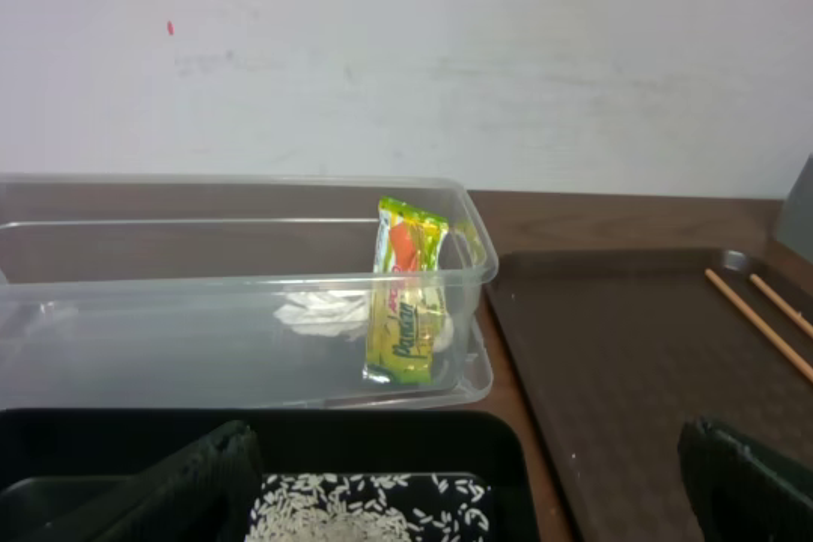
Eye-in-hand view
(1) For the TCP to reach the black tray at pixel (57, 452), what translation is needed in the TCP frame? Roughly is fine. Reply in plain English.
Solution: The three-part move needed to put the fingertips on the black tray at pixel (57, 452) is 203 millimetres to the left, 114 millimetres down and 105 millimetres forward.
